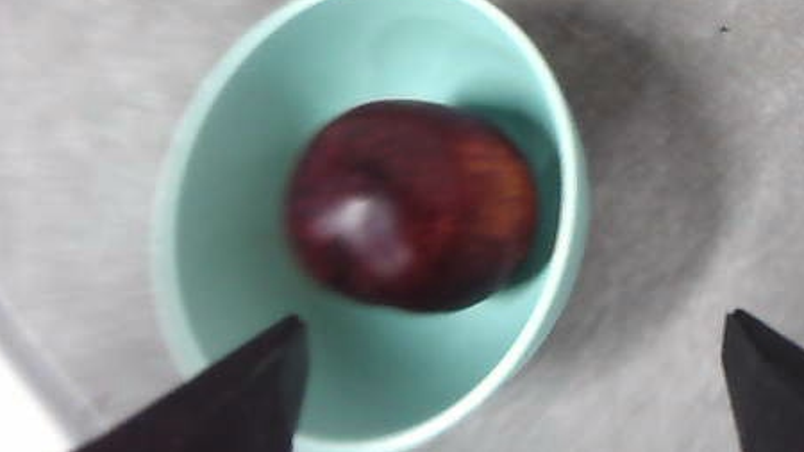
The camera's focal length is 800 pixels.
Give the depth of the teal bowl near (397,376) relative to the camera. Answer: 22.3 centimetres.
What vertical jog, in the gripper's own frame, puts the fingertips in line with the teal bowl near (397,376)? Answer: Down by 6.8 centimetres.
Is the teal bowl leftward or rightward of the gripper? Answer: Left.
